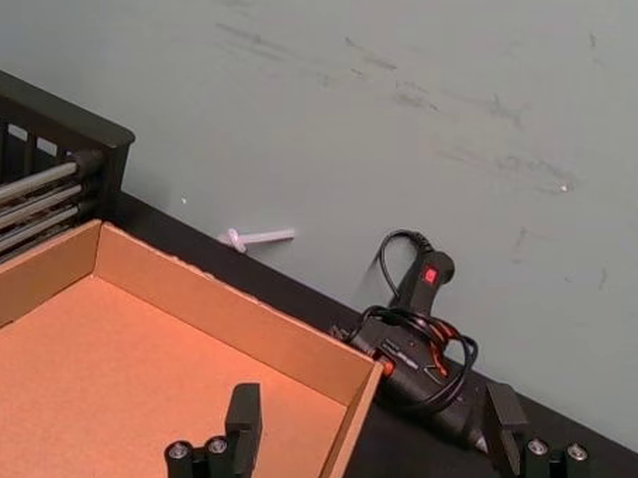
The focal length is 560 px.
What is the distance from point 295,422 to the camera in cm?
31.8

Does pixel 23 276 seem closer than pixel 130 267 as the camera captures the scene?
Yes

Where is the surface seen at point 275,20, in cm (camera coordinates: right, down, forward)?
(-3.0, -15.4, 38.9)

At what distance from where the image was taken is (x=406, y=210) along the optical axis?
40.0 cm

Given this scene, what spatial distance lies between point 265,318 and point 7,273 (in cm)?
13.9

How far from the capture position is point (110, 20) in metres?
0.44

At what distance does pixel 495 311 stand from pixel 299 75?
8.74 inches

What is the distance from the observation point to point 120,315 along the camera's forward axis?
0.35 meters

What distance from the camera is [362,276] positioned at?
1.416ft

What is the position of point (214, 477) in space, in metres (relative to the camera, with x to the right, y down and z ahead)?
(-0.028, 0.064, 0.150)

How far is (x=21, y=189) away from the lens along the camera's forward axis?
0.29 metres

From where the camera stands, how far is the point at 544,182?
0.36 metres

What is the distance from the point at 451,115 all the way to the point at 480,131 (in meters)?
0.02

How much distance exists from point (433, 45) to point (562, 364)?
0.799 feet

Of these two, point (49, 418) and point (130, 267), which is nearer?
point (49, 418)

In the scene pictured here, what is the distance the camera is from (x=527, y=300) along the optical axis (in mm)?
386

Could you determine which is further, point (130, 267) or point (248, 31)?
point (248, 31)
